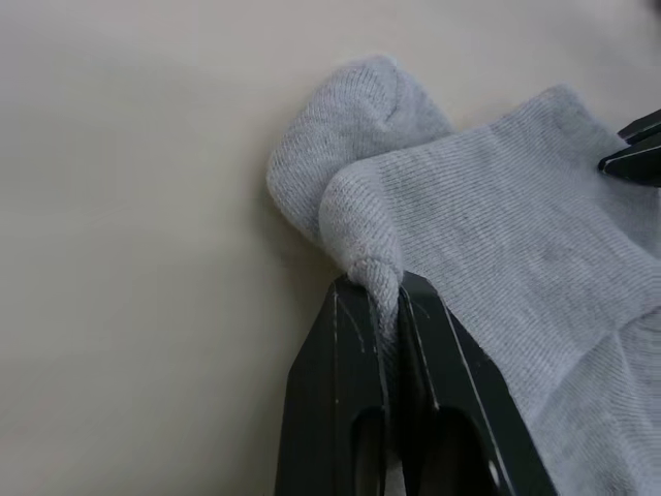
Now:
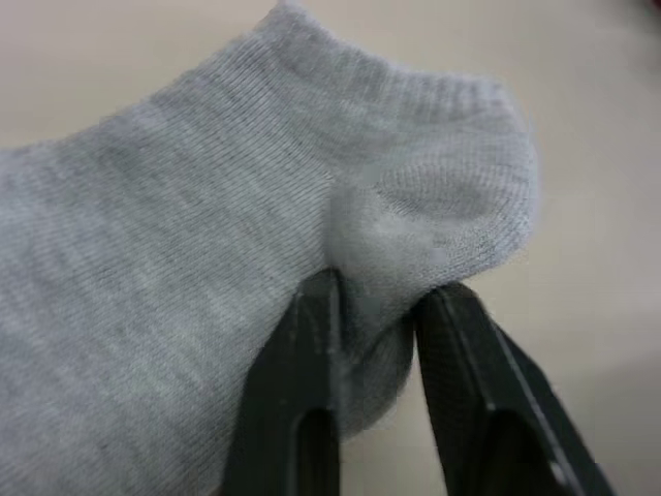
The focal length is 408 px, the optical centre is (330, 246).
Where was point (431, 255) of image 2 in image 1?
out of view
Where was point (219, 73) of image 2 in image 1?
[524, 122]
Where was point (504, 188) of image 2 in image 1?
out of view
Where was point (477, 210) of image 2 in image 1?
out of view
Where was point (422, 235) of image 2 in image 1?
out of view
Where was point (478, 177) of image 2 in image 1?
out of view
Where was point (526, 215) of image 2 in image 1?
out of view
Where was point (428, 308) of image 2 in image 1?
on the gripper
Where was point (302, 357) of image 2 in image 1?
on the gripper
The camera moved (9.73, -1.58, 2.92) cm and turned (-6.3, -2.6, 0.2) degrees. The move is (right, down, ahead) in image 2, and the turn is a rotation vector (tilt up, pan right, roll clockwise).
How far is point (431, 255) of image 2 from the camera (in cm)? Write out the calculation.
Match in image 1: out of view, so can't triangulate
Depth: about 8.0 cm
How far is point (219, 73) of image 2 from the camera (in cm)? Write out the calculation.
Match in image 1: (524, 122)
Lens distortion: small
Without the rotation = (524, 122) rotated by (6.3, 2.6, -0.2) degrees = (555, 67)
Shift in x = 555 - 219 = 336 px
Pixels from centre = 555 - 330 = 225 px
Depth = (focal length * move right - pixels from centre * move ahead) / shift = (408 * 9.73 - 225 * 2.92) / 336 = (3969.84 - 657) / 336 = 3312.84 / 336 = 9.9 cm
